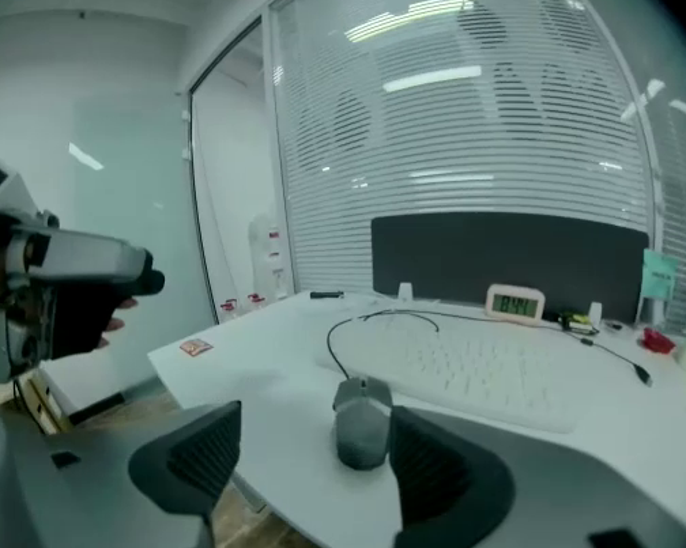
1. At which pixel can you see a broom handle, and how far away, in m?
Not found.
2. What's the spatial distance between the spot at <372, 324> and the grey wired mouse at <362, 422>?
0.312 m.
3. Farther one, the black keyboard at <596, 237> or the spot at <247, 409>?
Can't see any black keyboard.
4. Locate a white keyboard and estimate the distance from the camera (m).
<489, 359>, 0.269 m
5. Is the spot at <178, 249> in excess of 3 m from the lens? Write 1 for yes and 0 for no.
0
